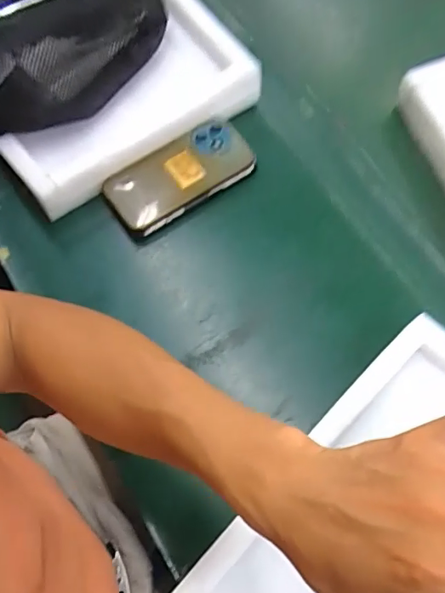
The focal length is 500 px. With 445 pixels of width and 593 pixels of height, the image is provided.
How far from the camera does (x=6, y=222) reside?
1.854 feet

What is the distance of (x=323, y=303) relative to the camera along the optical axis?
51.9 cm

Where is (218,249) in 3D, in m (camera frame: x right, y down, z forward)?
(-0.005, -0.046, 0.530)

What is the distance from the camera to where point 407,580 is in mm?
183

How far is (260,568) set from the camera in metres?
0.394

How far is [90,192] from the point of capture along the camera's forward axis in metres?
0.559

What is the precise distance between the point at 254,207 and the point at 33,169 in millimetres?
233

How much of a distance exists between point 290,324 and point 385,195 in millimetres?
173

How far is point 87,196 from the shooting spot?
1.838ft

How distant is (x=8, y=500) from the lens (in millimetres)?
345

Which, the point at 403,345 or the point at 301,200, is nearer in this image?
the point at 403,345

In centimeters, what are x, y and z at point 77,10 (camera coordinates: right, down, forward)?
(-17.5, -33.8, 64.9)

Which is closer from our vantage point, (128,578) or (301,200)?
(128,578)

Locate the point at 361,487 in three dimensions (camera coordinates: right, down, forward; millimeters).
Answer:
(62, 85, 214)

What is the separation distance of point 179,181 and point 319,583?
0.436 metres

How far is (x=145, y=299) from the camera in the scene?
20.67 inches

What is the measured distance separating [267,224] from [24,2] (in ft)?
1.396

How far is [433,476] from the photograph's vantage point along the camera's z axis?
7.90 inches

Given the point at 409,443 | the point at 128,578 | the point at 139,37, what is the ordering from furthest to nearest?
the point at 139,37 → the point at 128,578 → the point at 409,443

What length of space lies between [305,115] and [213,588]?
507 millimetres

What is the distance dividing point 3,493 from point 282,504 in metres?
0.227

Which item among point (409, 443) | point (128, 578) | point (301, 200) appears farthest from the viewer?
point (301, 200)
